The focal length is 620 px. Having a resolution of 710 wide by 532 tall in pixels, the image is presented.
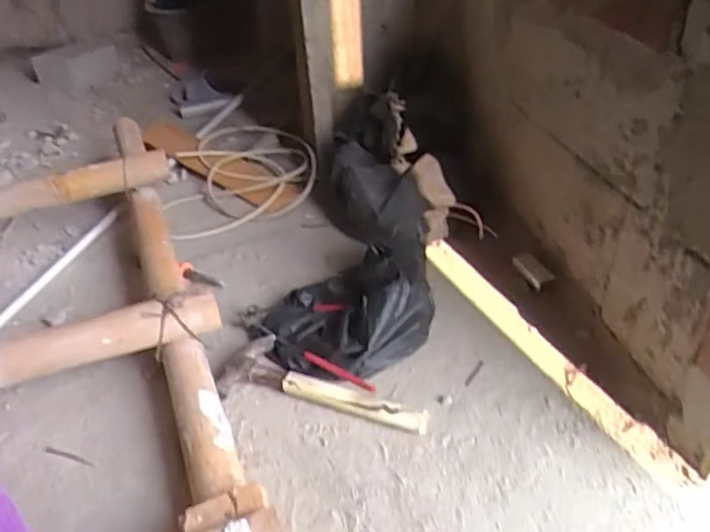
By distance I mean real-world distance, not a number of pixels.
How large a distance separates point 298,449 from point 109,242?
0.600 m

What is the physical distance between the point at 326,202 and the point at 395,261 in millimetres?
305

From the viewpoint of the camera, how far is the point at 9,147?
4.909 ft

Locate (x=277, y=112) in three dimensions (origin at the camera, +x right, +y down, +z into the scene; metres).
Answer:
(-0.170, -0.339, 1.362)

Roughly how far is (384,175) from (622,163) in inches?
16.42

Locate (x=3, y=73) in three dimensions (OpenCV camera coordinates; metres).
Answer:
(-1.086, -0.595, 1.909)

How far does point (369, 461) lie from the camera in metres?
0.723

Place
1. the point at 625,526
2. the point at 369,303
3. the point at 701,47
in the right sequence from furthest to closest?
the point at 369,303, the point at 625,526, the point at 701,47

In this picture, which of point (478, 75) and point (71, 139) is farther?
point (71, 139)

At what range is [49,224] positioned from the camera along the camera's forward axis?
1201 mm

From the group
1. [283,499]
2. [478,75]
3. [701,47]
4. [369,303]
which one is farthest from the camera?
[478,75]

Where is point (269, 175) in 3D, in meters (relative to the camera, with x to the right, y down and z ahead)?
(-0.170, -0.180, 1.225)

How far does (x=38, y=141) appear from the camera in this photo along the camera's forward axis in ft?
4.916

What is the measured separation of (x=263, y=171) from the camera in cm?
124.8

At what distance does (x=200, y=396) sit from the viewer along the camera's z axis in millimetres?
735

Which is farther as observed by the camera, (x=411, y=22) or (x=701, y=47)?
(x=411, y=22)

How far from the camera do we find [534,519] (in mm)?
643

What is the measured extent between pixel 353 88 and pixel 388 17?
13.9 centimetres

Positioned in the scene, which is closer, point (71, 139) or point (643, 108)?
point (643, 108)

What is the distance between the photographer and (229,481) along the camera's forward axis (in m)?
0.641

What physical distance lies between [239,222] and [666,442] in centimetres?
77.4

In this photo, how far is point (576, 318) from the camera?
2.761 ft

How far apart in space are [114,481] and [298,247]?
1.576 ft
